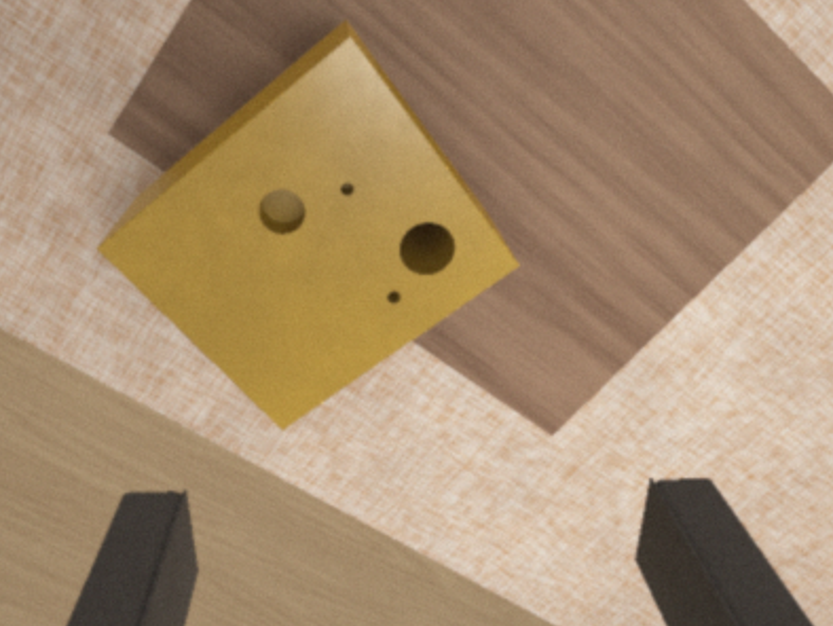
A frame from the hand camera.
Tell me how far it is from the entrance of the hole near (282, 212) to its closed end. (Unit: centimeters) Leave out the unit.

1.6

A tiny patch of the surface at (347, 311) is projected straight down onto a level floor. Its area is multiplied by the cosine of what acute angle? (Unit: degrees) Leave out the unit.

0

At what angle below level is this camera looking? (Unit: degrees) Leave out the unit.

64

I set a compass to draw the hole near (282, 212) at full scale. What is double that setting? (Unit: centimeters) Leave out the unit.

1.9

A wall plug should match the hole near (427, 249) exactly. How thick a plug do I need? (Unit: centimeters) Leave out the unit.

2.4

